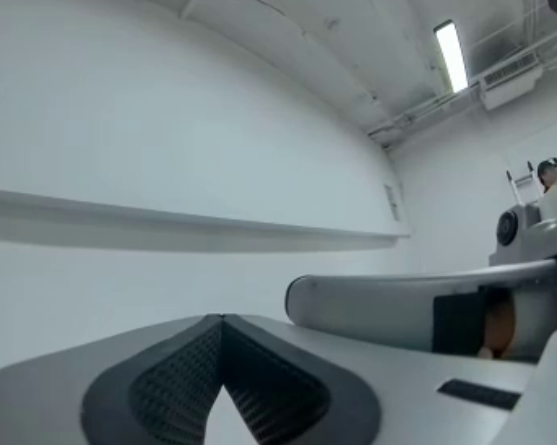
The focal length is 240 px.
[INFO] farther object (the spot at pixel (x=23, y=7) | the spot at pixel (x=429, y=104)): The spot at pixel (x=429, y=104).
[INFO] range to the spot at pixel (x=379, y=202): 3.00 m.
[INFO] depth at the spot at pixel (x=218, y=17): 1.46 m.
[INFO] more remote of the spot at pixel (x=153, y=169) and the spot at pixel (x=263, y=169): The spot at pixel (x=263, y=169).
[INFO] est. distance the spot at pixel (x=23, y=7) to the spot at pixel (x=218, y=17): 1.35 m.
